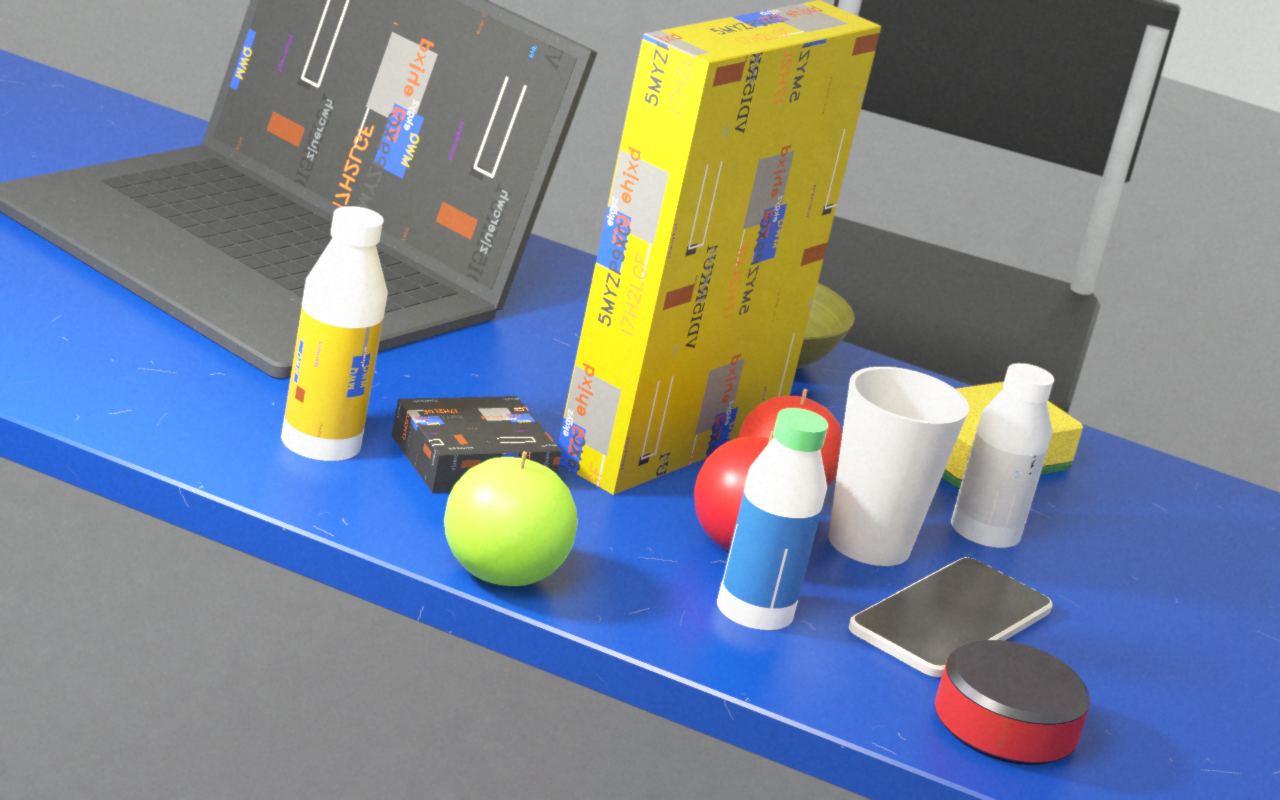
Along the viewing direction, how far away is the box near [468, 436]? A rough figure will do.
About 168 cm.

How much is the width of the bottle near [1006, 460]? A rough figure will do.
About 5 cm.

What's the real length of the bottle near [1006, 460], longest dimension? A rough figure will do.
About 12 cm.

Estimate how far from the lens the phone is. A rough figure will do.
About 164 cm.

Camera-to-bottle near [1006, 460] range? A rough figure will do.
About 172 cm.

